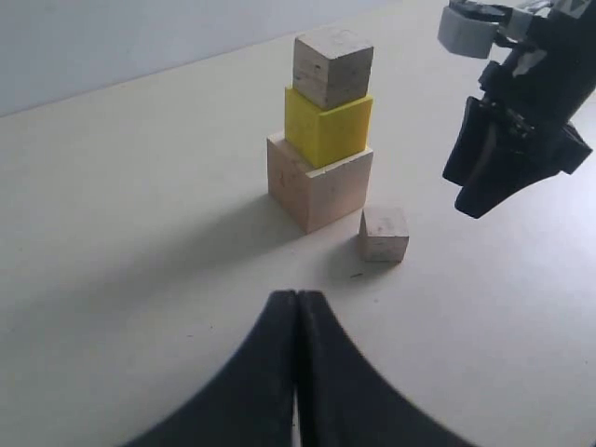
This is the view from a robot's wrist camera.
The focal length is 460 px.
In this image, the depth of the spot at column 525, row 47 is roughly 29cm.
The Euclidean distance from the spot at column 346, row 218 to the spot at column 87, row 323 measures 27cm.
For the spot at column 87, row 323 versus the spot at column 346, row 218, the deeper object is the spot at column 346, row 218.
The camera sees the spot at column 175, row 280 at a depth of 44cm.
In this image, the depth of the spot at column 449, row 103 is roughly 68cm.
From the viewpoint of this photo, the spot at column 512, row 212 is 52cm away.
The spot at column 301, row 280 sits 44cm from the camera.
